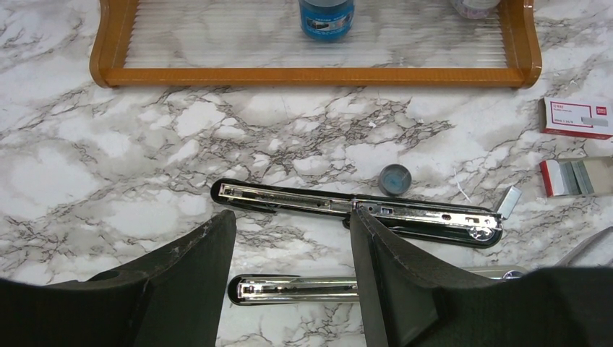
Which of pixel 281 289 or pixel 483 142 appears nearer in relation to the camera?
pixel 281 289

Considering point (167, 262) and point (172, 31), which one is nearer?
point (167, 262)

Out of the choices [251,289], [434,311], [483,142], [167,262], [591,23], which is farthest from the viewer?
[591,23]

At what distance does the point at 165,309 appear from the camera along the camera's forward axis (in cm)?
7.2

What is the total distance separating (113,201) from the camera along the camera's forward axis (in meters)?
0.343

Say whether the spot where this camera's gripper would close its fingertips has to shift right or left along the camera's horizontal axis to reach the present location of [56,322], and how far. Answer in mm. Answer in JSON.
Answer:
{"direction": "left", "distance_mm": 29}

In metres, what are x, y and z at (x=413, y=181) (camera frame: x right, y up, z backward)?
(0.111, -0.005, -0.333)

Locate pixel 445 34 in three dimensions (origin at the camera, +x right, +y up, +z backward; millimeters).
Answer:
(165, 173, -375)

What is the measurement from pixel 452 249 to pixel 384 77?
194 mm

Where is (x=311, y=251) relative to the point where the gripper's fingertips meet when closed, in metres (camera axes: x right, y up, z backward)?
(0.009, -0.057, -0.170)

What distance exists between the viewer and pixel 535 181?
1.076 feet

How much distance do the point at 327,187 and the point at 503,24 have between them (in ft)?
0.966

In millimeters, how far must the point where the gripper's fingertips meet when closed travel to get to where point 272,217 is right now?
185

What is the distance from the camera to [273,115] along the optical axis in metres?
0.363

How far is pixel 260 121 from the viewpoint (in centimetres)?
36.2

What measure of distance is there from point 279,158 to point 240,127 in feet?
0.198

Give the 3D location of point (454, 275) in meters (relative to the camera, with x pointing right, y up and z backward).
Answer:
(0.034, -0.023, -0.073)

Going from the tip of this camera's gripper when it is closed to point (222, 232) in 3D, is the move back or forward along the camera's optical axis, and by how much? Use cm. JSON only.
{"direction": "back", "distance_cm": 2.7}

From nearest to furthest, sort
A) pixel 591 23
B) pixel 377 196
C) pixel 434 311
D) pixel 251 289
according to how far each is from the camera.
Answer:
pixel 434 311 → pixel 251 289 → pixel 377 196 → pixel 591 23

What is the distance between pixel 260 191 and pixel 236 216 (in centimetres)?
4.4

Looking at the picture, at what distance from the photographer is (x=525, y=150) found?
33.8 centimetres

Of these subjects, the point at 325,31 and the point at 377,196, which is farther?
the point at 325,31

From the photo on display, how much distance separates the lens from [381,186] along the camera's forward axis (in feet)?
1.065

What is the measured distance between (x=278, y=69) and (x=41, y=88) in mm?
303

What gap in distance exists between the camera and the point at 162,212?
0.337 m

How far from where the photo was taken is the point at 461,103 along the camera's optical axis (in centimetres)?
35.7

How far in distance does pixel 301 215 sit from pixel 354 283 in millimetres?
86
